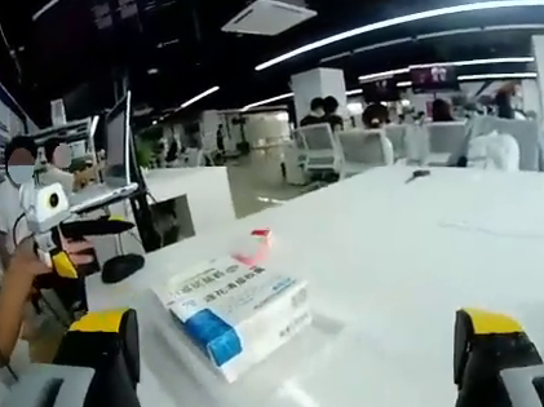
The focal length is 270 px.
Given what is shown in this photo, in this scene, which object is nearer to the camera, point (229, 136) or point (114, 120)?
point (114, 120)

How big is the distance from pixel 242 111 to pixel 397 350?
560.7 centimetres

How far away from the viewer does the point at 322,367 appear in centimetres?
22.4

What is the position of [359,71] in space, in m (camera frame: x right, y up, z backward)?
(1.849, 2.832, -5.195)

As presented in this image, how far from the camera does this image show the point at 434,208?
0.556m

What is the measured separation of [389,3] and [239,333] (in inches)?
165.17

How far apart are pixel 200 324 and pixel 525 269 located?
1.363 feet

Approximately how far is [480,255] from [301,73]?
5.644 metres

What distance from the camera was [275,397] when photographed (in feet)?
0.646

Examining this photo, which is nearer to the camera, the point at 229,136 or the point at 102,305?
the point at 102,305

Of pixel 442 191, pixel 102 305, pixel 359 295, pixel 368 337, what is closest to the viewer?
pixel 368 337

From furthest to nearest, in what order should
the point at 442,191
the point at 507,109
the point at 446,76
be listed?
1. the point at 446,76
2. the point at 507,109
3. the point at 442,191

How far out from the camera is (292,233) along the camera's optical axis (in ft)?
1.915

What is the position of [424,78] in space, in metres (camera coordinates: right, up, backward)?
(1.847, 1.538, -2.736)

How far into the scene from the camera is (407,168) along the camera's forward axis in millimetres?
1054

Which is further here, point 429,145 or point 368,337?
point 429,145

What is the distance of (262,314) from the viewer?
0.237 m

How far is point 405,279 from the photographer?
0.333m

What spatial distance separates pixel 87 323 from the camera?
0.266 feet

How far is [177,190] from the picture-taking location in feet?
6.428

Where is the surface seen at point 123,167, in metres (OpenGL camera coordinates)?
(-0.397, 0.091, -0.649)

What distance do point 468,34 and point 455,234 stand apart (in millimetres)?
5500

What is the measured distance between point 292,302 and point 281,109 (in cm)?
574.2
